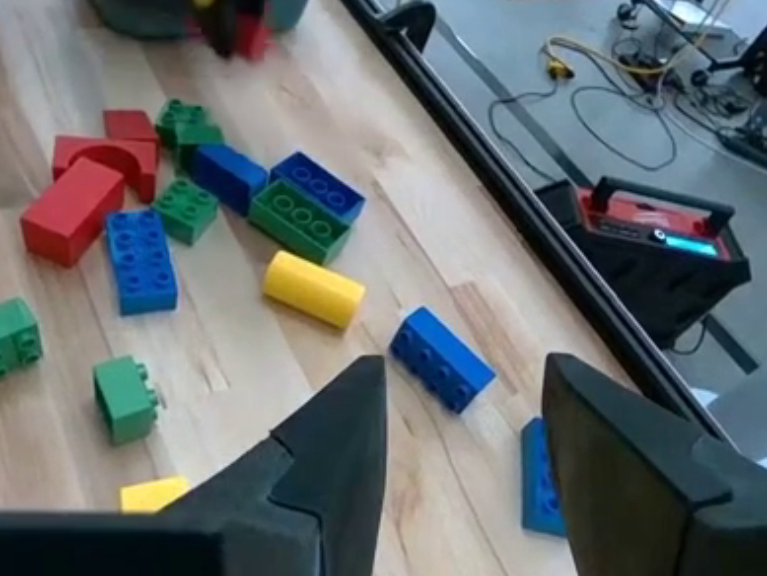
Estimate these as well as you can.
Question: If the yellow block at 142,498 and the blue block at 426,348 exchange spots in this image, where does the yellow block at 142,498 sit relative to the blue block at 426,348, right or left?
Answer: right

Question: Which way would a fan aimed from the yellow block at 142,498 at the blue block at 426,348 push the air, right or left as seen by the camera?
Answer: right

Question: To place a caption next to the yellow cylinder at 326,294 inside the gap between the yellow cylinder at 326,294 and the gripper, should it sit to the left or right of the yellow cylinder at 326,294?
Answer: right

